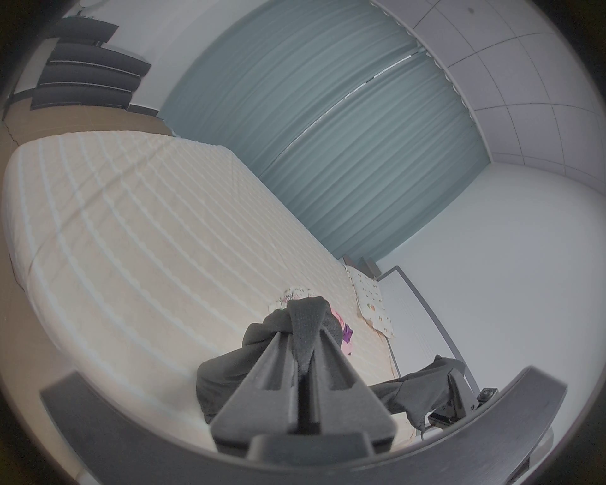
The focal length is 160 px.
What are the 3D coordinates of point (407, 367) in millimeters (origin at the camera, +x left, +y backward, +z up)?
(-744, -850, -877)

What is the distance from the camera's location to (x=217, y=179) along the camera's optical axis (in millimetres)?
750

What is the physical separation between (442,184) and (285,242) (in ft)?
6.542

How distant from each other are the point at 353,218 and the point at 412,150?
3.341ft

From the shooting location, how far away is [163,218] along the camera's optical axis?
1.206ft

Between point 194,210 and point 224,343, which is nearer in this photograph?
point 224,343

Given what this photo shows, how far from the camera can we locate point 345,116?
52.52 inches

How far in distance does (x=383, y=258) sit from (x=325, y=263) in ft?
3.536

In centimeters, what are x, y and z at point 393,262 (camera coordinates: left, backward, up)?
(-106.9, -175.8, -23.6)

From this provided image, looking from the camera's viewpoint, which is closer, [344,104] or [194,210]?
[194,210]

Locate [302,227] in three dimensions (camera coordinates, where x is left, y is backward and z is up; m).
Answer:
(-0.002, -1.408, 0.128)

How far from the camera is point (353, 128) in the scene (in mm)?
1380

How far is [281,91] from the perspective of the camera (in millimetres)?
1253

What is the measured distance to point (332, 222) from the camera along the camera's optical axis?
181.3cm

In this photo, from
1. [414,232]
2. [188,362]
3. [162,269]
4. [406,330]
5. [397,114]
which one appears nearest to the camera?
[188,362]

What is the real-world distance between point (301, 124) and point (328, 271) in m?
1.393

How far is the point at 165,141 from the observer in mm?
554

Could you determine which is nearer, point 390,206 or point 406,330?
point 406,330

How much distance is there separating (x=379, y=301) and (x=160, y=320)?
151.9 cm

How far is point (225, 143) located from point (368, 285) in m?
2.051

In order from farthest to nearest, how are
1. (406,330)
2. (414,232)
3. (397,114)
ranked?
1. (414,232)
2. (397,114)
3. (406,330)

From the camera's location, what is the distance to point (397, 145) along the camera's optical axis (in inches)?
55.31

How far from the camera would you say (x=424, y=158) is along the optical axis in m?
1.421
